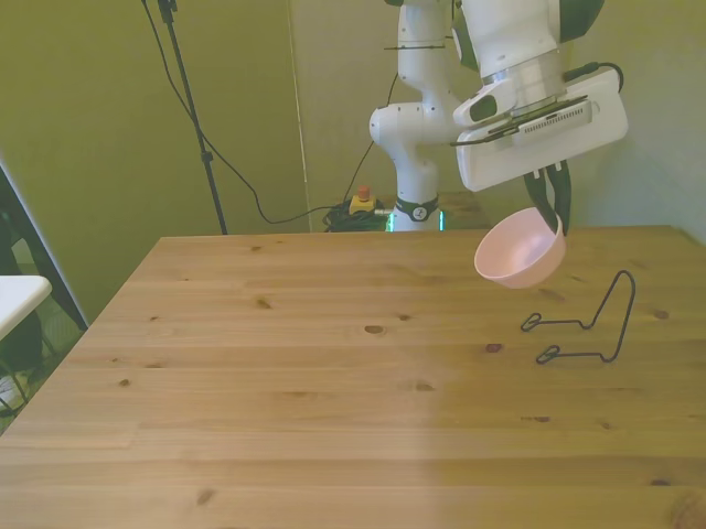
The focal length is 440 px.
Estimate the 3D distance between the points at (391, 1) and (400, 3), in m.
0.021
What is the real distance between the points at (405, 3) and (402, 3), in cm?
0.7
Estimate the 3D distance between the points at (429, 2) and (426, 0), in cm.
1.2
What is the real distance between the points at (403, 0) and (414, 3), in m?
0.028
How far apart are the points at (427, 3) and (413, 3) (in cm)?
2.9
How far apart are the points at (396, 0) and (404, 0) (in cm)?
1.5
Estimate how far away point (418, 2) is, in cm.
87.2
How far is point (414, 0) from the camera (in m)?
0.864
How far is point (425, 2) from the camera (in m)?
0.872
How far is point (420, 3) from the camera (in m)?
0.877
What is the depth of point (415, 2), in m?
0.872
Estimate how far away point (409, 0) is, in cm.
86.4
